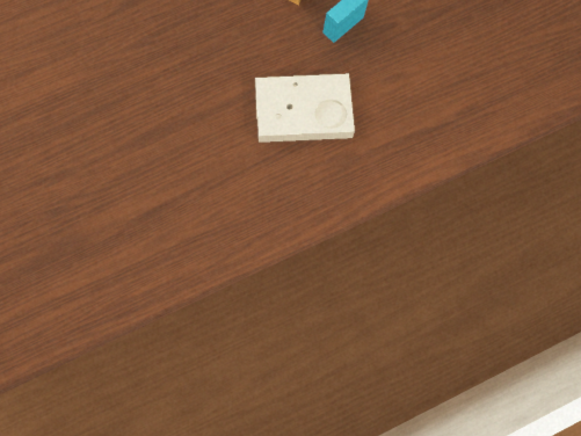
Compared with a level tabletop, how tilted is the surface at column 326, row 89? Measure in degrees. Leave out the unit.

0

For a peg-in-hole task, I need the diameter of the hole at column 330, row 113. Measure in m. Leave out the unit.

0.05

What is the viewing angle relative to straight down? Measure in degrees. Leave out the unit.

20

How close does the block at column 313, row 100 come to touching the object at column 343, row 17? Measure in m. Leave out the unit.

0.07

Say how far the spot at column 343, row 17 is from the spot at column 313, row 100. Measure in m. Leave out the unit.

0.13

